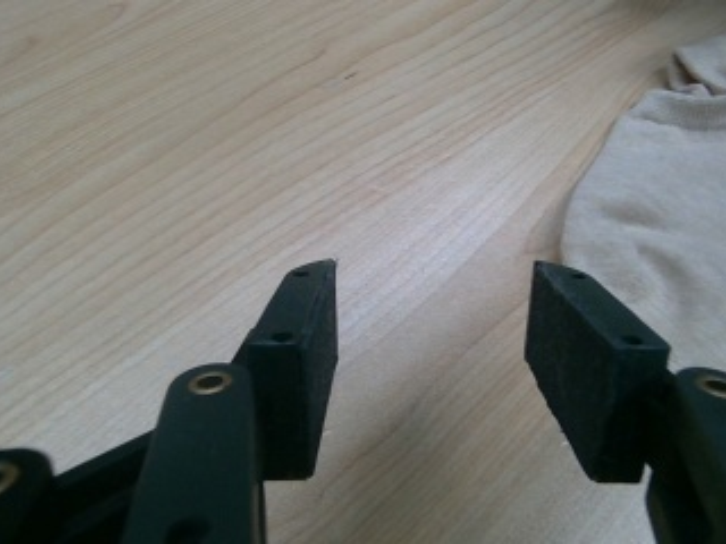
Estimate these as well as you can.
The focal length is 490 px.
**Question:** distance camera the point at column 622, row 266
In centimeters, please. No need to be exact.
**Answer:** It's 15 centimeters away.

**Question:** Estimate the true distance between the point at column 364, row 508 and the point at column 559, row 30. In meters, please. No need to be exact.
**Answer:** Just about 0.22 meters.

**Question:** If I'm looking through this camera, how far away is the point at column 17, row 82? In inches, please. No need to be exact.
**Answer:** The depth is 8 inches.

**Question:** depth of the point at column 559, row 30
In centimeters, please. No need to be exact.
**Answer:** Around 22 centimeters.

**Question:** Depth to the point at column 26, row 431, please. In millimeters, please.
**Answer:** Maybe 135 millimeters.

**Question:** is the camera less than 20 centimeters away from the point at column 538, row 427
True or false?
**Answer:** True.

